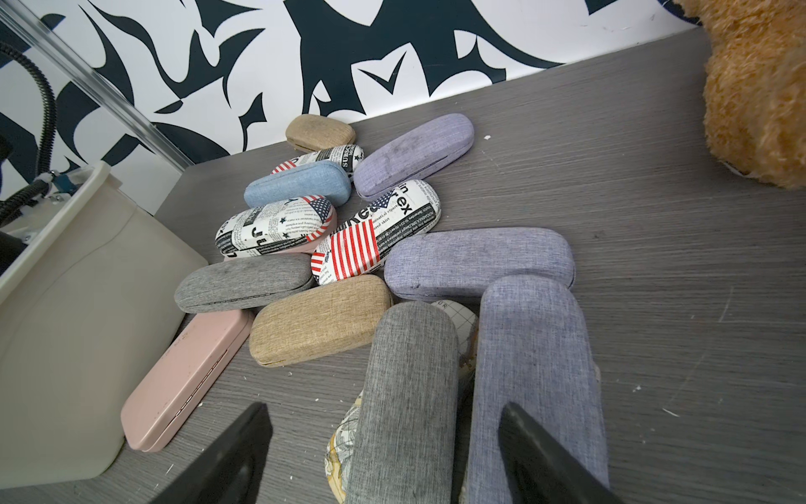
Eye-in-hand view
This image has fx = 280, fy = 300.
**Question:** Which is the shorter reach from the fingertips, the lilac case @ [537, 348] or the map case @ [344, 441]?
**Answer:** Closer one's the lilac case.

**Question:** Relative to the gripper, how far over to the left or right is the grey case @ [406, 392]?
**Answer:** It's 1 centimeter right.

**Question:** Please tell me the depth of the grey case @ [406, 392] as seen from the camera.
**Answer:** It's 17 centimeters away.

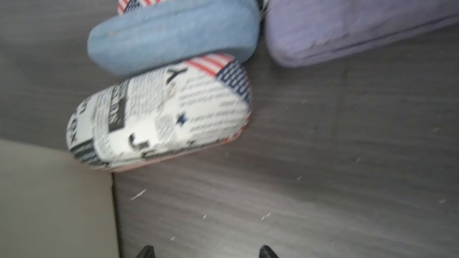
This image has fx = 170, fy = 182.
**Question:** Which is the shorter reach from the fingertips, the newspaper-print case @ [158, 115] or the blue case @ [171, 32]?
**Answer:** Closer one's the newspaper-print case.

**Question:** Relative to the gripper, how far over to the left or right is the lilac case @ [347, 26]?
**Answer:** It's 9 centimeters right.

**Question:** Please tell me the depth of the lilac case @ [347, 26] as seen from the camera.
**Answer:** It's 11 centimeters away.

